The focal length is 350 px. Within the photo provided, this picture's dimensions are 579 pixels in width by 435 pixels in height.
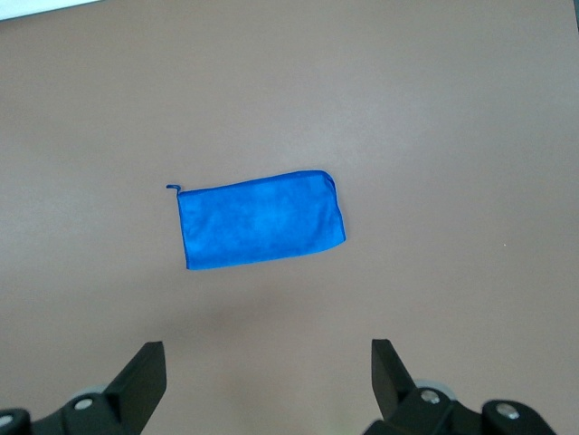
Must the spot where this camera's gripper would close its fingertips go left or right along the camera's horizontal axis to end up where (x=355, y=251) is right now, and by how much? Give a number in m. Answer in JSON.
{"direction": "right", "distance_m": 0.133}

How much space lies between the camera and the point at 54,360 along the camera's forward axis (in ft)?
2.232

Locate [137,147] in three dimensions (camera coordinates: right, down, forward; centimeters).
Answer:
(-29.3, -13.7, 66.5)

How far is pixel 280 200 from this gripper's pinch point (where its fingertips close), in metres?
0.495

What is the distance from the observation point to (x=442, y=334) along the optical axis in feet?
2.214

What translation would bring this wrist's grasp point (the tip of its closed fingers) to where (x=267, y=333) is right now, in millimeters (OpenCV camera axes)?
(-36, 162, 512)

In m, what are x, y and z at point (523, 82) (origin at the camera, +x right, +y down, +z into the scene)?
(0.431, -0.253, 0.646)

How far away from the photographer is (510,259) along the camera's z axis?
66.6cm

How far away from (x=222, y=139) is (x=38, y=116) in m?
0.353

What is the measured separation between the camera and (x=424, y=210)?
663 millimetres

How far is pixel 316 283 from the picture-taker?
67.0 centimetres

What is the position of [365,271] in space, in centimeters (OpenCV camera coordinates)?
(14.0, 10.0, 66.9)

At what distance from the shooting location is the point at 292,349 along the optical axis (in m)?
0.676

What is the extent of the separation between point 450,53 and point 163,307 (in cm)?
72.4

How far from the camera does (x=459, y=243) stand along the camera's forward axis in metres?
0.665

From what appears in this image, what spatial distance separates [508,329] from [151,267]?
2.306ft

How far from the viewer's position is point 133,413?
0.413 ft

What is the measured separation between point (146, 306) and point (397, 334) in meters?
0.490

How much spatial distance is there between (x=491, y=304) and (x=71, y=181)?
845mm

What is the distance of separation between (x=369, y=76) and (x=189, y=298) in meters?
0.541

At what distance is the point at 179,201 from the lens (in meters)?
0.645

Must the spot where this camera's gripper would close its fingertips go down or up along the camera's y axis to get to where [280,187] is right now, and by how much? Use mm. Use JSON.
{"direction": "up", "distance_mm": 118}
